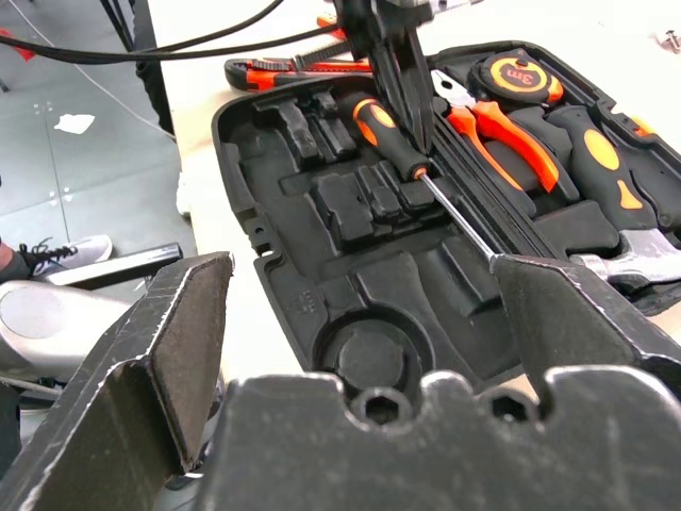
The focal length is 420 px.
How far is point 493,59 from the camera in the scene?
1.096 feet

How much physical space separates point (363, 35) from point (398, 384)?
219 mm

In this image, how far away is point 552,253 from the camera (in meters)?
0.229

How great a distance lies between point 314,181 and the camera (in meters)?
0.264

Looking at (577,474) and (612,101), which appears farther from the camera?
(612,101)

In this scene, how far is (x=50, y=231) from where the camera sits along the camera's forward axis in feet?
3.703

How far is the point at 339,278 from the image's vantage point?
0.758 feet

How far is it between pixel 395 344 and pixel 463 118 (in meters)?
0.172

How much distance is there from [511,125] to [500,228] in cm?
9.0

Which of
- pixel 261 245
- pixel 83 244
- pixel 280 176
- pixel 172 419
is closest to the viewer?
pixel 172 419

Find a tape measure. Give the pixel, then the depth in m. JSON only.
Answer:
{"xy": [522, 75], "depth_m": 0.322}

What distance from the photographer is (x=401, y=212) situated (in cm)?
25.4

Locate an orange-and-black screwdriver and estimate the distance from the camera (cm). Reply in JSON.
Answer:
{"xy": [385, 129], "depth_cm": 28.6}

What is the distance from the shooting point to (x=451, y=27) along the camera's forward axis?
1.333ft

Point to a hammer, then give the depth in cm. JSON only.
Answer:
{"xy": [612, 161], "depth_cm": 27.0}

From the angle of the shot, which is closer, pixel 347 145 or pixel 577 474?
pixel 577 474

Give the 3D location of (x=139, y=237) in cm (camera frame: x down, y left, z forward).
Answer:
(-4.1, 52.2, 111.8)

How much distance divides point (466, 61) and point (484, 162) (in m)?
0.121

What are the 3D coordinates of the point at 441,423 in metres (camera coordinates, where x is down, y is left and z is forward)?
(0.019, -0.012, 0.047)

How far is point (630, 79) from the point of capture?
14.06 inches
